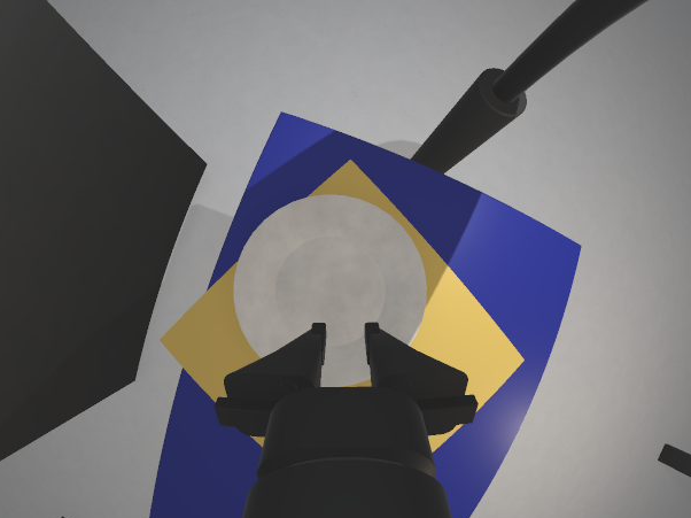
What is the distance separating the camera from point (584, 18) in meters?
0.22

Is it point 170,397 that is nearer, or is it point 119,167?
point 119,167

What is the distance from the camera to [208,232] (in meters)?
1.05

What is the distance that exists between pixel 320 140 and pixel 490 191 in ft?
2.91

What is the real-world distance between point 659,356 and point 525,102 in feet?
5.68

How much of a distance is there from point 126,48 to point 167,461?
1512 millimetres

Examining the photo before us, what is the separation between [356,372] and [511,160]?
1079 mm

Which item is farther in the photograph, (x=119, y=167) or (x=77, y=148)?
(x=119, y=167)

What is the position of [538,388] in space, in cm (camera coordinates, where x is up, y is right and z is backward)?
(-51.1, 76.2, -111.9)

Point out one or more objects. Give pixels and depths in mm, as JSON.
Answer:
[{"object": "plate", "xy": [330, 281], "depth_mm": 430}]

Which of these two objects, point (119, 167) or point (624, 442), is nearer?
point (119, 167)

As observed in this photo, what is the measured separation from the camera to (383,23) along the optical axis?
3.683 ft

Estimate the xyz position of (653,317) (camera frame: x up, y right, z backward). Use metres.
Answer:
(-0.296, 1.549, -1.187)

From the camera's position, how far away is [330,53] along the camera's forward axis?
3.609 ft

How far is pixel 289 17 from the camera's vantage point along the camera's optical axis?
109.4 centimetres

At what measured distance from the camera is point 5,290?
0.36 meters

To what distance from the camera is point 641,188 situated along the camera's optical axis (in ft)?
3.95

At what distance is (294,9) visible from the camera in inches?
43.19
